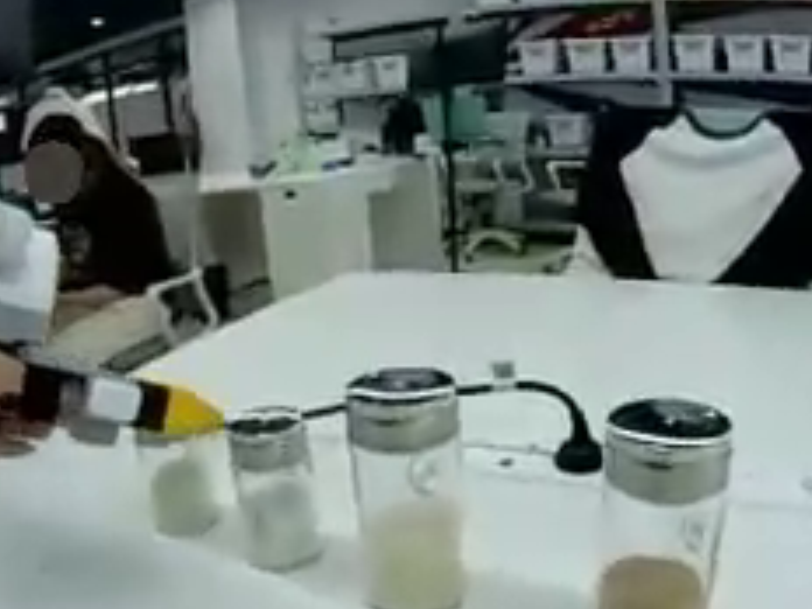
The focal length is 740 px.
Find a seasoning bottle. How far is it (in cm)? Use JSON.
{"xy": [404, 411], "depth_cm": 33.7}
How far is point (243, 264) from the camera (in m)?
4.028
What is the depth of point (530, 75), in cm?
479.4
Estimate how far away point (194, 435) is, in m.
0.411
